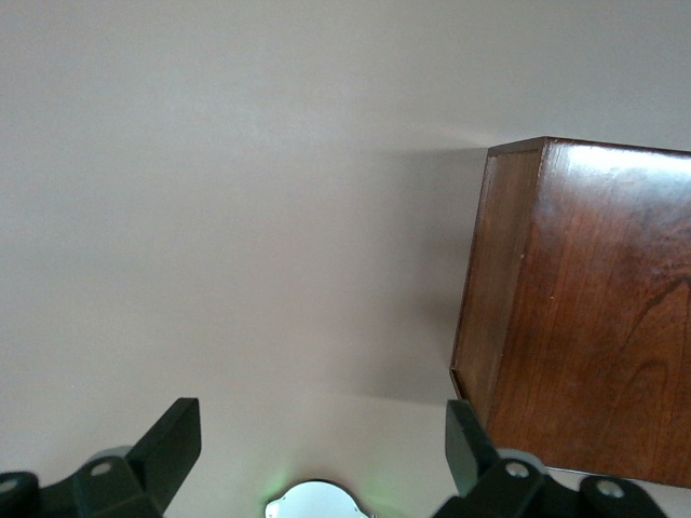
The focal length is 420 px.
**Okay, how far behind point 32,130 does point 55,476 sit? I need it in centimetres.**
approximately 13.3 cm

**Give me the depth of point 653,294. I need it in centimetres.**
approximately 40.5 cm

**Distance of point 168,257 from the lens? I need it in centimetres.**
approximately 65.7 cm

